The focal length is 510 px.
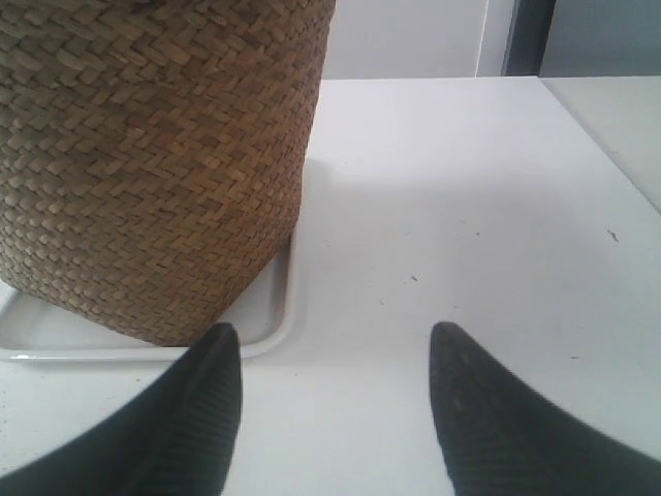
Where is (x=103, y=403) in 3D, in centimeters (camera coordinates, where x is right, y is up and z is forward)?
(-13.1, -10.3, 29.8)

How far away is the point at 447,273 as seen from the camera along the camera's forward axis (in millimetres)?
388

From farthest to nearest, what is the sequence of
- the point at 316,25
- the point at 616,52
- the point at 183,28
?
1. the point at 616,52
2. the point at 316,25
3. the point at 183,28

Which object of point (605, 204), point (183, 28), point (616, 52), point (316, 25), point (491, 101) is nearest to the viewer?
point (183, 28)

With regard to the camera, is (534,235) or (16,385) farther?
(534,235)

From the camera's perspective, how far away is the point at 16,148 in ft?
0.720

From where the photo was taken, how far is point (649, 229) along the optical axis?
43.6 cm

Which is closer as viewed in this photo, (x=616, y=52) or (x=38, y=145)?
(x=38, y=145)

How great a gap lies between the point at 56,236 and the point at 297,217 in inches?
7.78

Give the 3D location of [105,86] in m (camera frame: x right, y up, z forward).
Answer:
(-0.087, 0.054, 0.199)

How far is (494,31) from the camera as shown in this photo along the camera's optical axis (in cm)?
110.0

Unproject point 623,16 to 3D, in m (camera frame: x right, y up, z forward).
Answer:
(0.555, 0.396, 0.968)

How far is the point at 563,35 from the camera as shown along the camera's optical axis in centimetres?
103.3

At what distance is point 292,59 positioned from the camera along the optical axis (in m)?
0.253

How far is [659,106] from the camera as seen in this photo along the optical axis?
655 millimetres

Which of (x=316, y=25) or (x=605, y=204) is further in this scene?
(x=605, y=204)

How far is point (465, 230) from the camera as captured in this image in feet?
1.418

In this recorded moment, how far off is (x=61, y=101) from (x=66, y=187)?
0.154 ft

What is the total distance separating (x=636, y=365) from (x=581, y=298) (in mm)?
60

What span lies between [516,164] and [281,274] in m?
0.285

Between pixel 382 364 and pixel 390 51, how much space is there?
3.088 feet

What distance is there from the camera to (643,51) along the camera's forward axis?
3.269ft

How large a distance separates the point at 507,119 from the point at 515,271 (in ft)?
0.941
